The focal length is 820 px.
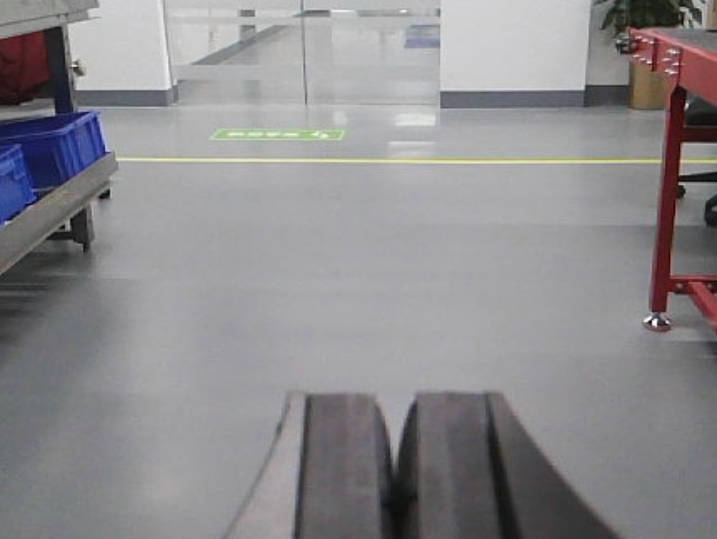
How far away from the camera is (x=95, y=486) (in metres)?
1.66

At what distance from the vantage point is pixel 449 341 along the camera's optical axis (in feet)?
7.19

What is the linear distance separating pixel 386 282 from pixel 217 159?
1.81 m

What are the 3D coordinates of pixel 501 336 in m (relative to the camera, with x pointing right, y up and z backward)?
(0.386, -0.181, -2.212)

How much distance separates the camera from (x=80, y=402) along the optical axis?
1962mm

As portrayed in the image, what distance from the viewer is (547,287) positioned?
250.6 centimetres

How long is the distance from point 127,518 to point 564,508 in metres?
1.61

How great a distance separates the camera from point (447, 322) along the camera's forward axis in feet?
7.53

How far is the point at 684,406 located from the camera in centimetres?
186.1

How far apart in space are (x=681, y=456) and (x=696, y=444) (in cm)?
6.4

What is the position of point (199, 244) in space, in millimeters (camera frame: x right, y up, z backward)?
(-565, 90, -2944)

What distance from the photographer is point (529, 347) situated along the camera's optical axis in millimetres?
2147

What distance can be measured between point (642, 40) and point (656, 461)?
127.4cm

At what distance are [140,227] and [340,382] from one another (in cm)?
144.9

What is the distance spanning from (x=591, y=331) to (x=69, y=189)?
1.53 metres

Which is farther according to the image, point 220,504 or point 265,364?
point 265,364

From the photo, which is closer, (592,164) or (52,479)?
(52,479)

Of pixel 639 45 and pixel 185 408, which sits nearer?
pixel 185 408

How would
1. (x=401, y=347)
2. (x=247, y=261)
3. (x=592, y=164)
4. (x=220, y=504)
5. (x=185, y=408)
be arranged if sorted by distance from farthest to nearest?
(x=592, y=164), (x=247, y=261), (x=401, y=347), (x=185, y=408), (x=220, y=504)

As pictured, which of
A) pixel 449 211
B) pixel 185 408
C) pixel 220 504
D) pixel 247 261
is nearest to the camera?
pixel 220 504

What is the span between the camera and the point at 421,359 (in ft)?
6.89

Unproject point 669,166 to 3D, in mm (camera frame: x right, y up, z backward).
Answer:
(814, 271, -2106)

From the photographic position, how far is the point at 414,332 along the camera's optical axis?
223.7 centimetres
